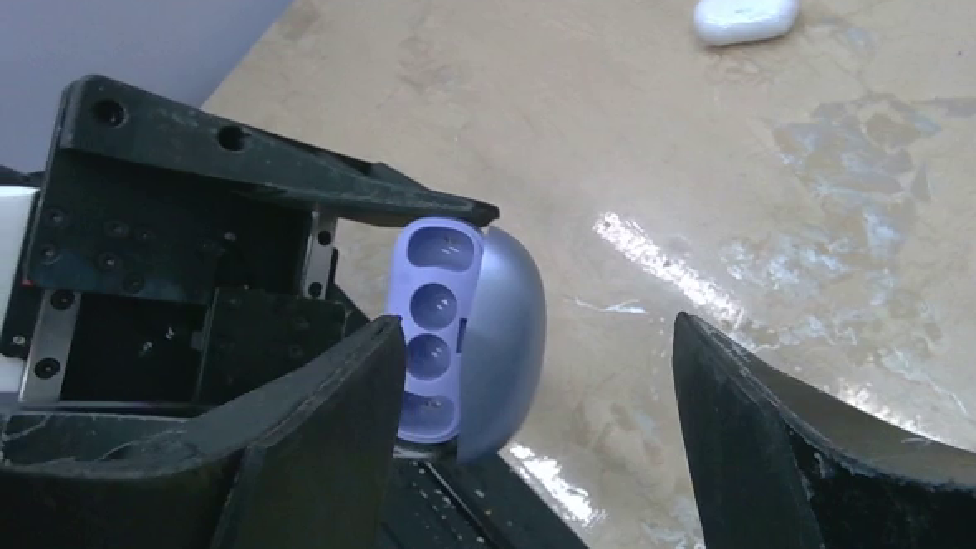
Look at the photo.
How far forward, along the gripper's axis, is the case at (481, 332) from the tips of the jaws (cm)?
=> 1.0
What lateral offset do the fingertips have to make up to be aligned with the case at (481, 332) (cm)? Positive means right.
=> -1.5
